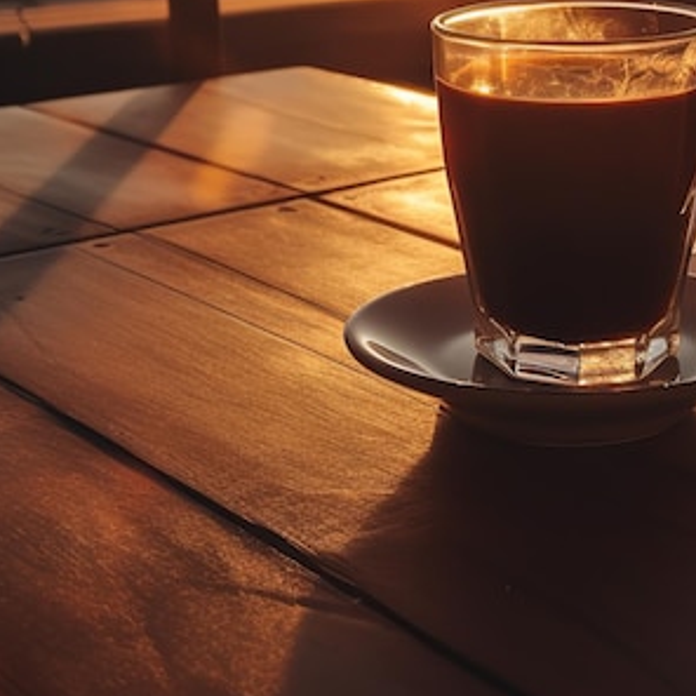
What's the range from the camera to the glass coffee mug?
28.8 in
